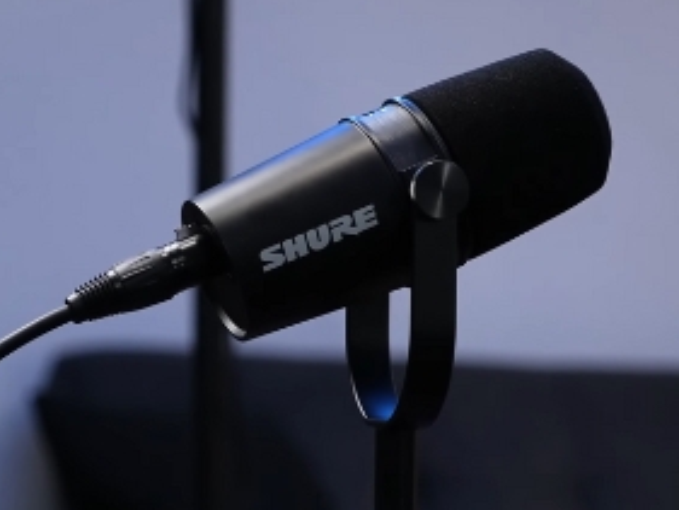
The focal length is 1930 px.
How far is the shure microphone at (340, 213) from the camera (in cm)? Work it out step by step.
Edge pixels: (72, 318), (604, 105)
Physical size across the view ≈ 23.5 cm
Apparent size = √((604 − 72)² + (318 − 105)²) = 573 px
Depth = focal length × physical size / apparent size = 1930 × 23.5 / 573 = 79.2 cm
